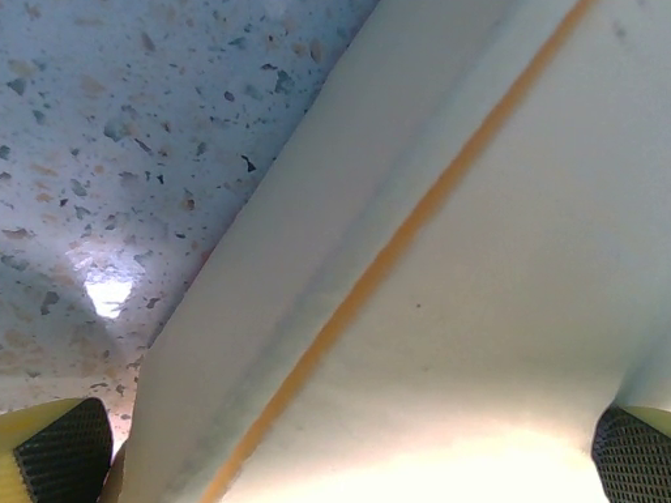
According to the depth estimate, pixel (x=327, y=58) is 8.4 centimeters from the camera.
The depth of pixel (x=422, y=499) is 7.7 centimeters.
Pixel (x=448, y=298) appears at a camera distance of 6.3 centimeters.
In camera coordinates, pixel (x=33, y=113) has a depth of 7.6 centimeters.
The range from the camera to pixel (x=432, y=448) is 7.3 centimeters.
